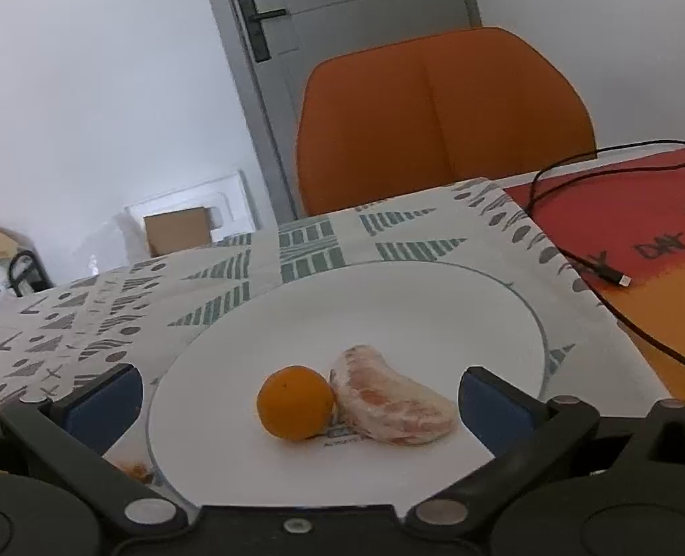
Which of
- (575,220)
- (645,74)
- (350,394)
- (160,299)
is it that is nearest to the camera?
(350,394)

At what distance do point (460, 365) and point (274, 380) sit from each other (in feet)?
0.320

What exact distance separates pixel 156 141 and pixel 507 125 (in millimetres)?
1279

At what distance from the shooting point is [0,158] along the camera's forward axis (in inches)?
60.87

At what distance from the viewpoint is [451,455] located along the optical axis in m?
0.210

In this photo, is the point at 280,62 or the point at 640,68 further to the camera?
the point at 280,62

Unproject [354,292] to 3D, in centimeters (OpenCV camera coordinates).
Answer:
(0.8, 0.9, 32.0)

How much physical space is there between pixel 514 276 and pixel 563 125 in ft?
1.551

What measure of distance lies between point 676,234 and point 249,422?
1.147ft

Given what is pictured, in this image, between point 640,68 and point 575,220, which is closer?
point 575,220

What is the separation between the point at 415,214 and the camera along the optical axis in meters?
0.475

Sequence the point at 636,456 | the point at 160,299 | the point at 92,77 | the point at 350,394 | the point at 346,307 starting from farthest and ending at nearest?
the point at 92,77 > the point at 160,299 > the point at 346,307 > the point at 350,394 > the point at 636,456

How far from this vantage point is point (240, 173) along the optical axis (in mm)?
1669

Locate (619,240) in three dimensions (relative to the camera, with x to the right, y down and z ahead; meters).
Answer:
(0.223, -0.027, 0.355)

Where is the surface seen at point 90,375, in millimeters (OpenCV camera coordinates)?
(-189, 77, 337)

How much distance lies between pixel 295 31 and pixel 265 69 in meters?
0.164

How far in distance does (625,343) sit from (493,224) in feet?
0.625

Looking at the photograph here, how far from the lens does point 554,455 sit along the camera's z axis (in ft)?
0.234

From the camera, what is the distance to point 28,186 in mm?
1610

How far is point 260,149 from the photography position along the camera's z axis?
1639mm

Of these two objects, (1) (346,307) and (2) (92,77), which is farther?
(2) (92,77)

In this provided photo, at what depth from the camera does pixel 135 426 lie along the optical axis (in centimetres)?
28.3

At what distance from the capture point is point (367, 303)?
1.027 ft
